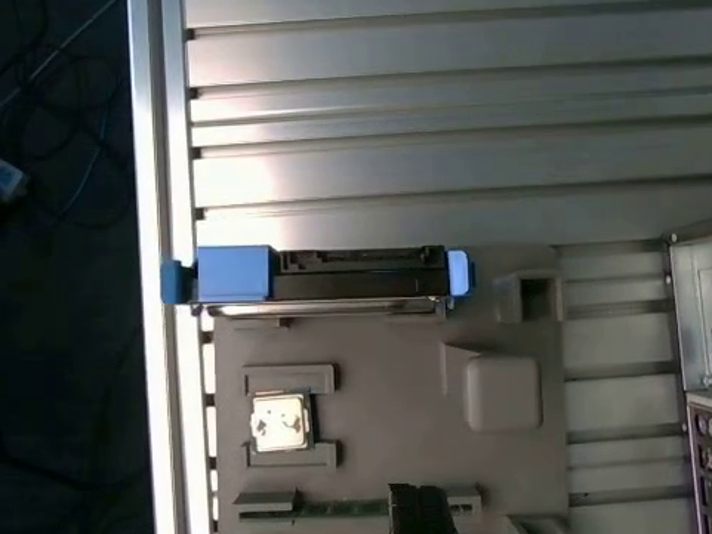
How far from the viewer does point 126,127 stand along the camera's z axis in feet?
4.05

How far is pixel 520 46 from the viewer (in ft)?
1.26

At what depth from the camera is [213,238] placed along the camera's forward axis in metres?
0.38

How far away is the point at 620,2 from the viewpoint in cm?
38.4

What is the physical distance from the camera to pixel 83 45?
4.104 feet

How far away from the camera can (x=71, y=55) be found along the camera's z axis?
49.22 inches

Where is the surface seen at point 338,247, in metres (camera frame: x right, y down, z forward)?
(-0.011, -0.012, 0.378)

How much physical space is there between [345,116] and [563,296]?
17.8cm

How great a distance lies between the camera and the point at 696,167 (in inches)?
14.72

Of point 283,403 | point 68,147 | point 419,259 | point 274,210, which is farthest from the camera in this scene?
point 68,147

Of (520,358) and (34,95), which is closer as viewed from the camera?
(520,358)

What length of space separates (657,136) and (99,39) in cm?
120.6

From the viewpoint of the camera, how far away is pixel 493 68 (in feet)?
1.26

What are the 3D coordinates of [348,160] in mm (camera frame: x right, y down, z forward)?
(-4, -68, 381)

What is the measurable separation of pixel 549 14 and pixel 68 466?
1214 millimetres

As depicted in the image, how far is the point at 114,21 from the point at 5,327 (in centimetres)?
67.5

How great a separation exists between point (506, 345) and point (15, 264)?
116.7 cm

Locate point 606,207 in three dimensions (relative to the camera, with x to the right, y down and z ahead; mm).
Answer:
(162, -38, 374)

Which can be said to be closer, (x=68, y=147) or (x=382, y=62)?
(x=382, y=62)

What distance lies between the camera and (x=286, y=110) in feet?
1.26

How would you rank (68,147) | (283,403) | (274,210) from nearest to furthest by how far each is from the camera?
(283,403)
(274,210)
(68,147)

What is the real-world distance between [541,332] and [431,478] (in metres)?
0.12

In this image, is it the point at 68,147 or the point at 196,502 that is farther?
the point at 68,147
